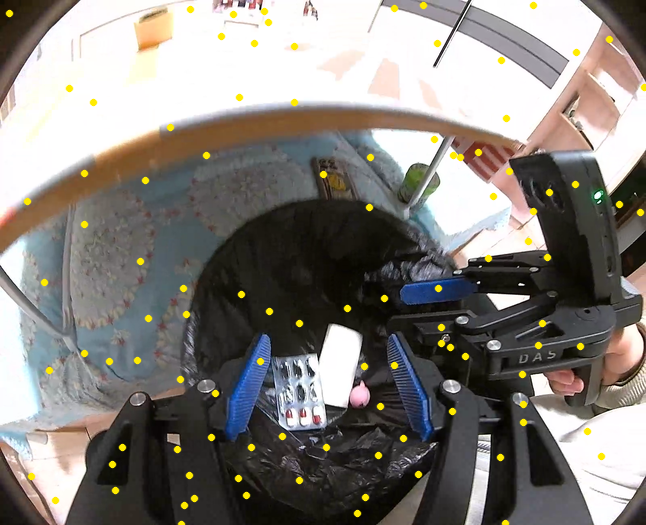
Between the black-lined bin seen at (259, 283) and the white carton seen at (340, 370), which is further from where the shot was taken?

the white carton

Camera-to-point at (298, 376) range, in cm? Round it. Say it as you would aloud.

twenty-eight centimetres

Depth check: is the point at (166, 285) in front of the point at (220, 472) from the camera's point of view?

no

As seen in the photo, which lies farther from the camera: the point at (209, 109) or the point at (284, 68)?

the point at (284, 68)

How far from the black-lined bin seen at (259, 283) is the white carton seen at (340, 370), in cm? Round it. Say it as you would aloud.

fifteen centimetres

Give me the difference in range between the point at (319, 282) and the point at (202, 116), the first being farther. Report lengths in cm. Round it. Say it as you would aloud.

twenty centimetres

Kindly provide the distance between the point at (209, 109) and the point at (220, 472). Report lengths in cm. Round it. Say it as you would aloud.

eleven centimetres

